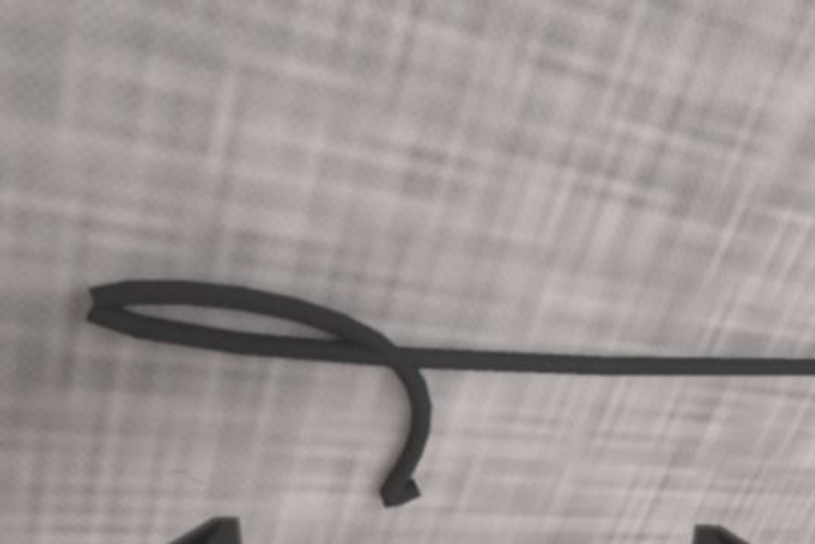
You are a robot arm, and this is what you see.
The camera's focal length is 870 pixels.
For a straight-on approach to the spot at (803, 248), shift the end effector 7.6 cm right and 0.9 cm up.
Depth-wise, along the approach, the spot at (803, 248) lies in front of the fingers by 9.5 cm.
